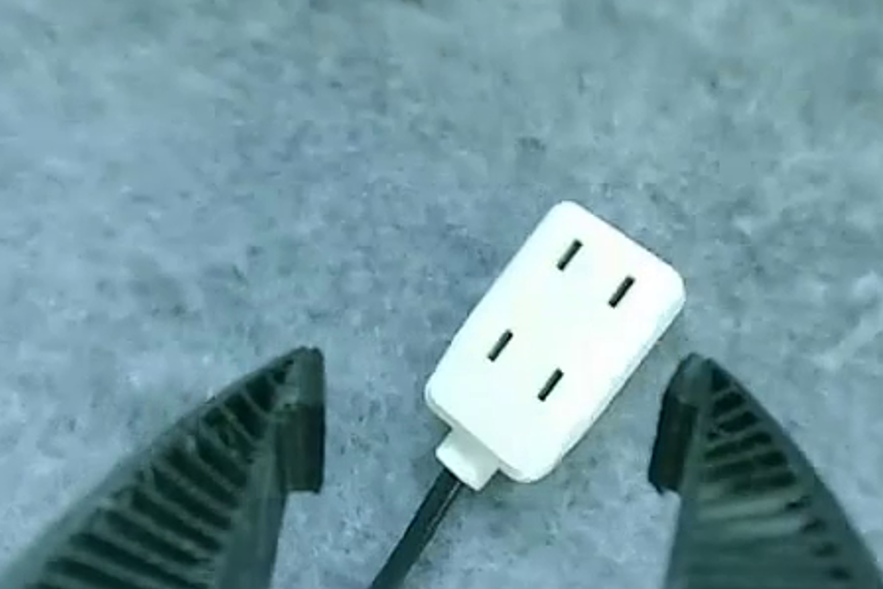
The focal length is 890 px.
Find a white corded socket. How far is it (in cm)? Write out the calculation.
Location: (554, 339)
Edges: (454, 472), (629, 241)
Size in the image = √((629 − 454)² + (472 − 241)²) = 290 px
Physical size ≈ 5.6 cm
Depth = focal length × physical size / size in the image = 890 × 5.6 / 290 = 17.2 cm
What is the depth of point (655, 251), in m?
0.19
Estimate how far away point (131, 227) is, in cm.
22.3
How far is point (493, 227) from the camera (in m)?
0.20
